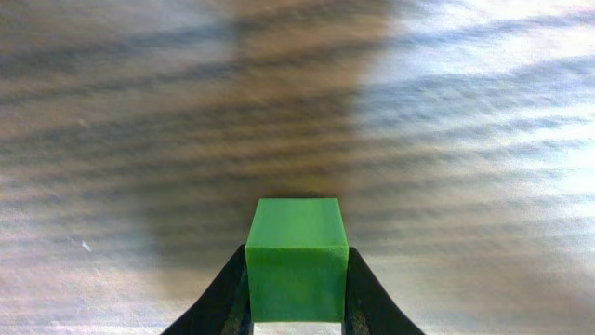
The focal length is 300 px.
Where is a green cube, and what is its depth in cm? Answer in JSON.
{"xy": [296, 246], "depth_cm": 7.6}
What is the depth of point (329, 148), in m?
0.094
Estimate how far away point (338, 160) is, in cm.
9.5
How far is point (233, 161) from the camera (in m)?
0.095
